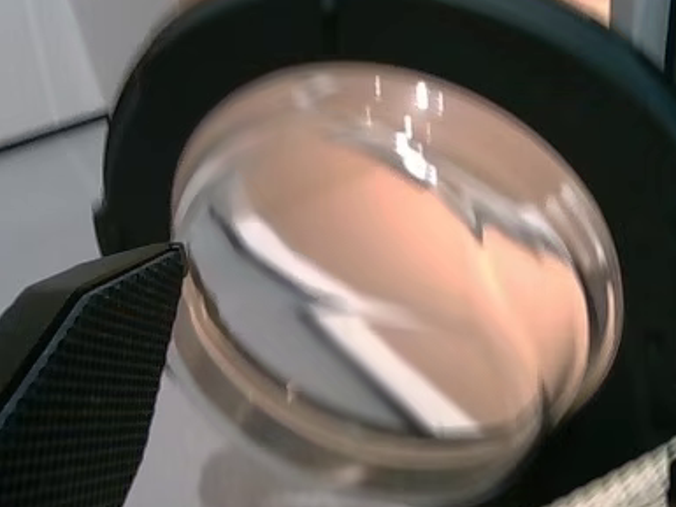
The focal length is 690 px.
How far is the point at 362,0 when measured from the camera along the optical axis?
1.044 ft

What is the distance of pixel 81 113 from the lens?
1547mm

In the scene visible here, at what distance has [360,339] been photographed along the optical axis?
40.5 cm

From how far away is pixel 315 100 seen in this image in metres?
0.352

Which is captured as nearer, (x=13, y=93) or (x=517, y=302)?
(x=517, y=302)

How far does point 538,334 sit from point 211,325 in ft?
0.636

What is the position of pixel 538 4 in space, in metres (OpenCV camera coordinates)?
(0.091, -0.114, 0.300)

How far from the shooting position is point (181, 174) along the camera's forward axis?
422 mm

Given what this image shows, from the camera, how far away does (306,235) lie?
0.388 m

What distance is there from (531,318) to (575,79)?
0.127 meters

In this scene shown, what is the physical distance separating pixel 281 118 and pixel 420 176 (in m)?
0.079

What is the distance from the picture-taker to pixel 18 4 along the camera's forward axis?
1.365 meters

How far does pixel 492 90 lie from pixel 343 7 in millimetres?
82

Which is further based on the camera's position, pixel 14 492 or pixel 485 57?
pixel 485 57

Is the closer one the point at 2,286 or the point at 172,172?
the point at 172,172

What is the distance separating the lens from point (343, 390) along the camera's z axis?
0.425 m

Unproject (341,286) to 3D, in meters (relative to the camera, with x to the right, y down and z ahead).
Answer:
(0.003, 0.018, 0.396)
